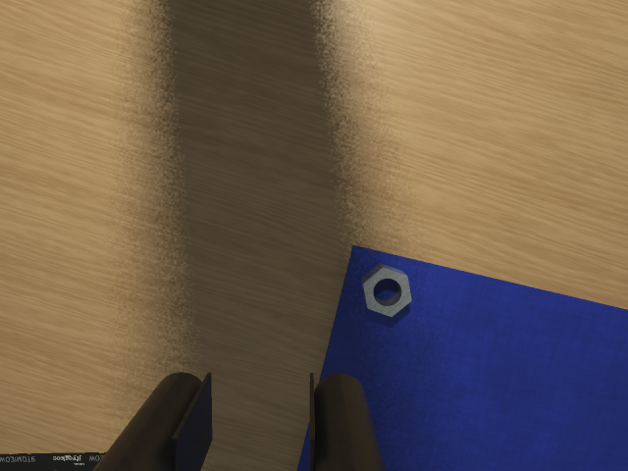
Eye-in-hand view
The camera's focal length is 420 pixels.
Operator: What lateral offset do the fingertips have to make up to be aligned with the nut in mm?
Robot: Right: 61 millimetres.
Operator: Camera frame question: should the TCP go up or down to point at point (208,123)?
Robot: Up.
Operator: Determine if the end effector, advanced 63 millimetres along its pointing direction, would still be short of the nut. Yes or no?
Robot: Yes.
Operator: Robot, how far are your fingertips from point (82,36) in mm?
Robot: 245 millimetres.
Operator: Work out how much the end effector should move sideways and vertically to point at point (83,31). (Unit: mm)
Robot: Left: 119 millimetres and up: 137 millimetres.
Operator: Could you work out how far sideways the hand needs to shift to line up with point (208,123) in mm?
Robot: Left: 48 millimetres.
